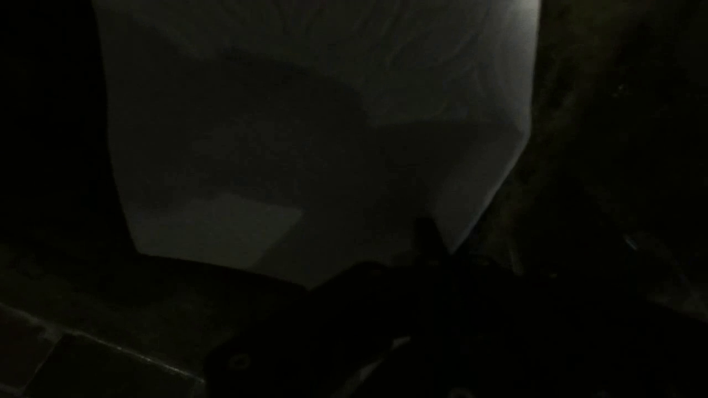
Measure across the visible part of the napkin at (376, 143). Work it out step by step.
Physical size ~ 15.9 cm
Endpoints: (108, 143), (526, 143)
Apparent size = 526 - 108 = 418 px
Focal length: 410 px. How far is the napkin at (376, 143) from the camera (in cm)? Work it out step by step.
Distance from the camera = focal length * physical size / apparent size = 410 * 15.9 / 418 = 15.6 cm
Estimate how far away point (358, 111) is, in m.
0.140
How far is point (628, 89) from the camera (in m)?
0.128
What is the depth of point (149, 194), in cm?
17.8
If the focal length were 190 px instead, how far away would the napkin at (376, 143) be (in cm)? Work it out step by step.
Distance from the camera = focal length * physical size / apparent size = 190 * 15.9 / 418 = 7.2 cm
